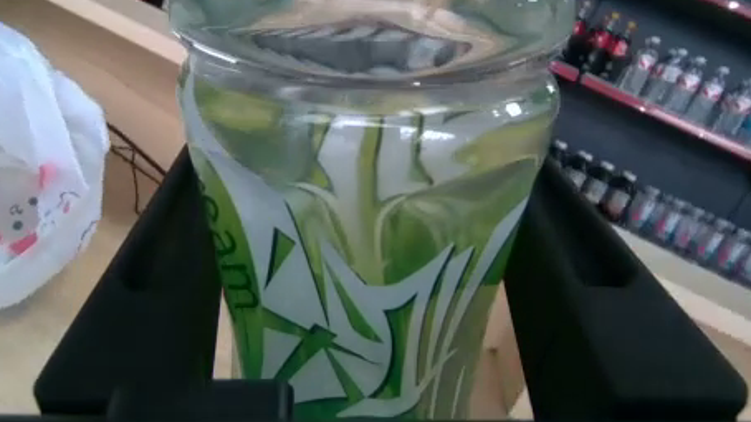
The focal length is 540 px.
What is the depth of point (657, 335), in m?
0.07
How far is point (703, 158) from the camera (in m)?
1.75
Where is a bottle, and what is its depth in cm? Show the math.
Location: (682, 90)
Edge pixels: (670, 109), (704, 56)
Apparent size = √((704 - 670)² + (109 - 56)²) = 63 px
Physical size ≈ 17.8 cm
Depth = focal length × physical size / apparent size = 540 × 17.8 / 63 = 152.6 cm
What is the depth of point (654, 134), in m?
1.77
